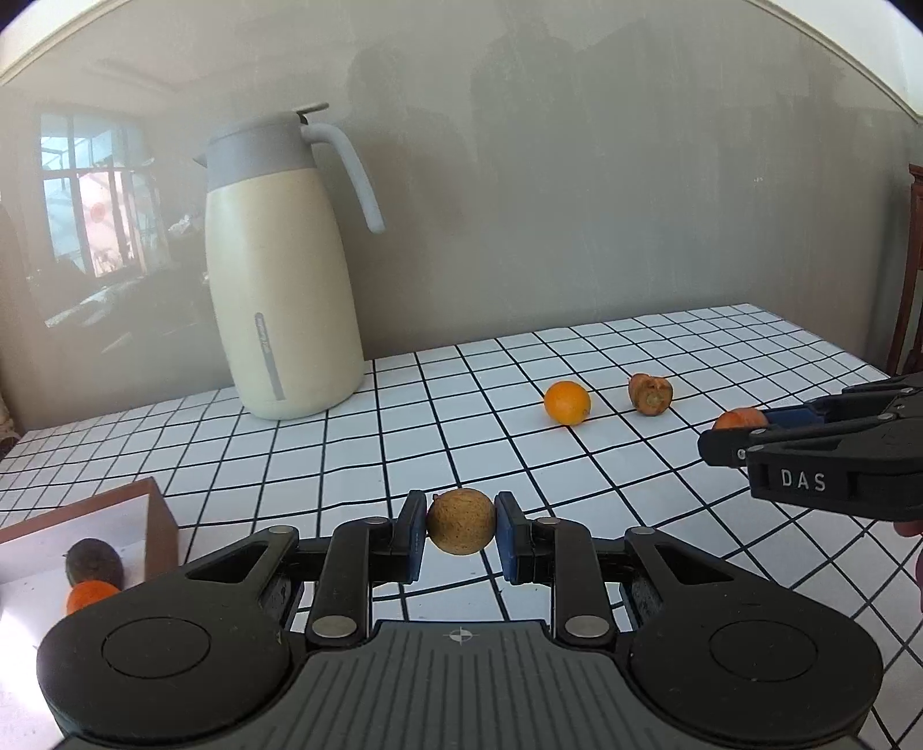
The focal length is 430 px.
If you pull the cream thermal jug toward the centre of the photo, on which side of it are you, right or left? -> right
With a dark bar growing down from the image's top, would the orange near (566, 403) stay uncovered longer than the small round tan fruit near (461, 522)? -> no
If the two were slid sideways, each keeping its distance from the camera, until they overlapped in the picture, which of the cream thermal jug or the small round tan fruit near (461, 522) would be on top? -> the small round tan fruit
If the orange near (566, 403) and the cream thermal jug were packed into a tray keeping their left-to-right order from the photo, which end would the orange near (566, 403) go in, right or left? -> right
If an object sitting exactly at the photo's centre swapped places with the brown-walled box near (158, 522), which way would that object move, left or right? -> left
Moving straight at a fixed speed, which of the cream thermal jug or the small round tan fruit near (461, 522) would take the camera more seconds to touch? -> the cream thermal jug
